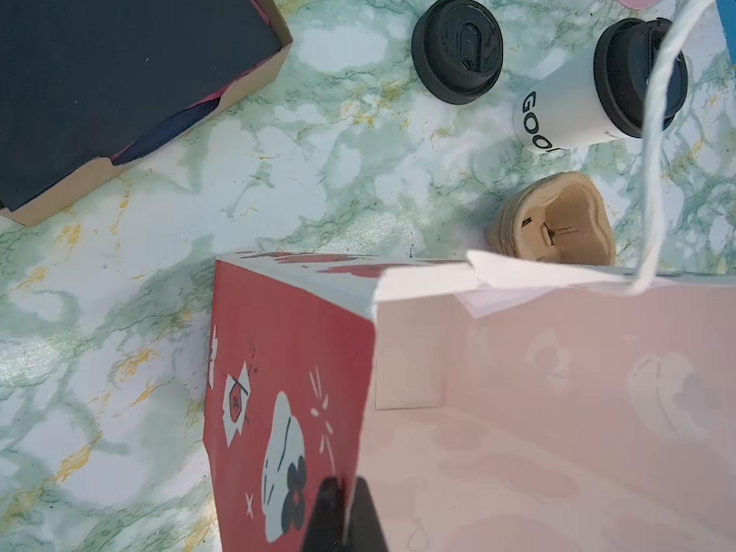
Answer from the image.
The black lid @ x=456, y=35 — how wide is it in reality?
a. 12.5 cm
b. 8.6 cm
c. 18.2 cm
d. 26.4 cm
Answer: b.
